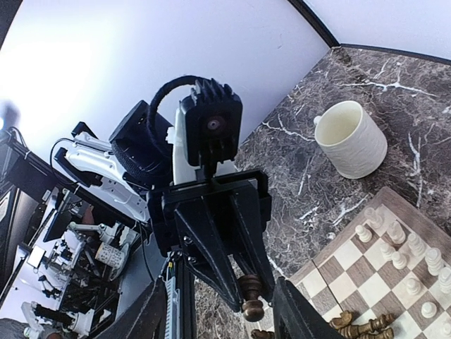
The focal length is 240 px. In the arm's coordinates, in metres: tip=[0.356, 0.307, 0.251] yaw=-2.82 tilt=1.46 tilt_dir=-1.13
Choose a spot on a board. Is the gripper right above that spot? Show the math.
Board: at (349, 277)
Spot straight below the gripper: (375, 336)
Gap right in the image ~ 0.000 m
Gap up in the image ~ 0.079 m
Image right, in the arm's axes = (cos(yaw), sin(yaw)) = (cos(-2.82), sin(-2.82)) = (-0.949, -0.316)
Image up, in the arm's axes = (-sin(yaw), cos(yaw)) = (0.316, -0.949)
Move = gap right * image right + gap up * image up = 0.000 * (-0.949, -0.316) + 0.079 * (0.316, -0.949) = (0.025, -0.075) m
New position = tip + move = (0.356, 0.307) + (0.025, -0.075) = (0.381, 0.232) m
Distance to move = sqrt(0.025**2 + (-0.075)**2) = 0.079 m
Lined up (within 0.02 m)? 0.079 >= 0.02, so no
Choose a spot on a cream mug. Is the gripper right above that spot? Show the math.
Cream mug: at (361, 150)
Spot straight below the gripper: (375, 336)
Gap right in the image ~ 0.100 m (measured parallel to the ground, though from here the point appears left of the landing spot)
Gap up in the image ~ 0.218 m
Image right, in the arm's axes = (cos(yaw), sin(yaw)) = (cos(-2.82), sin(-2.82)) = (-0.949, -0.316)
Image up, in the arm's axes = (-sin(yaw), cos(yaw)) = (0.316, -0.949)
Move = gap right * image right + gap up * image up = 0.100 * (-0.949, -0.316) + 0.218 * (0.316, -0.949) = (-0.026, -0.238) m
New position = tip + move = (0.356, 0.307) + (-0.026, -0.238) = (0.330, 0.069) m
Distance to move = sqrt((-0.026)**2 + (-0.238)**2) = 0.239 m
Lined up (within 0.02 m)? 0.239 >= 0.02, so no
